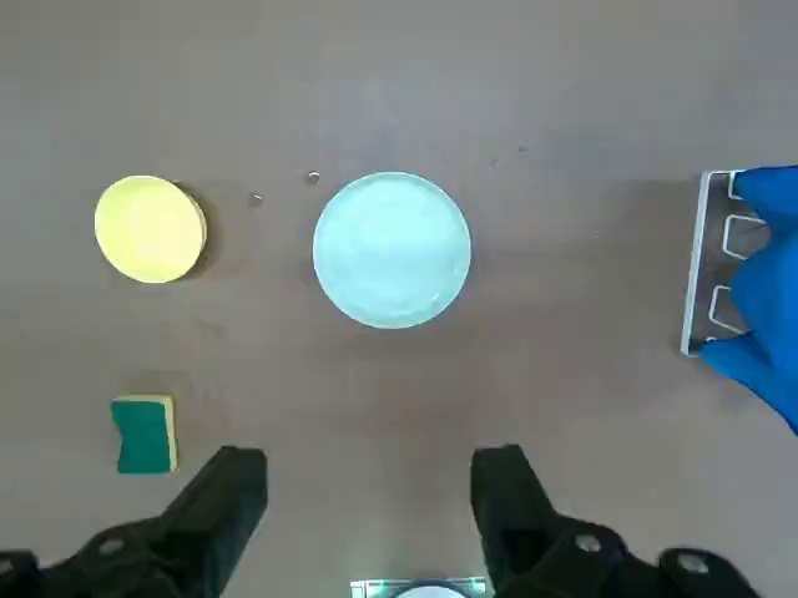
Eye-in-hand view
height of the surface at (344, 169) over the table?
0 mm
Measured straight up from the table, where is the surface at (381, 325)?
16 mm
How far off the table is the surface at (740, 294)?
85 mm
